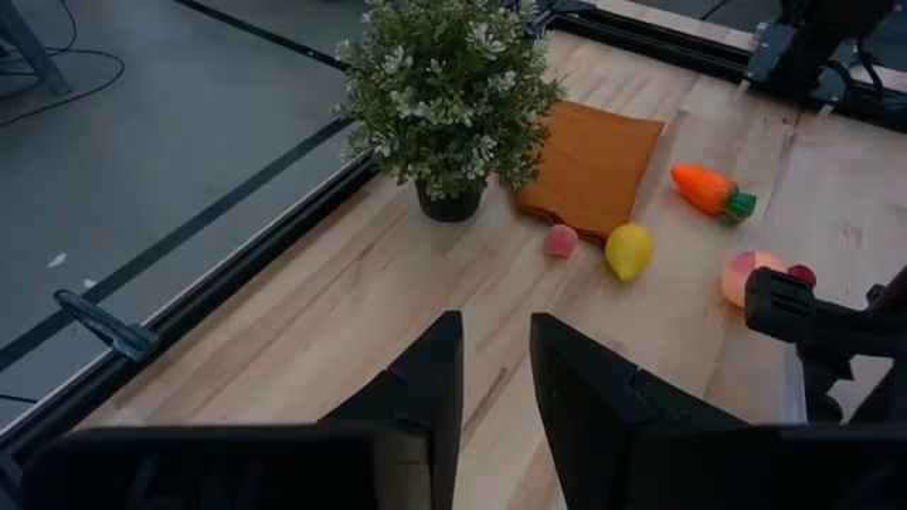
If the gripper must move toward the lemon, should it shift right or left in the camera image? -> Right.
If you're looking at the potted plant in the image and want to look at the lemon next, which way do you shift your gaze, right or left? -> Right.
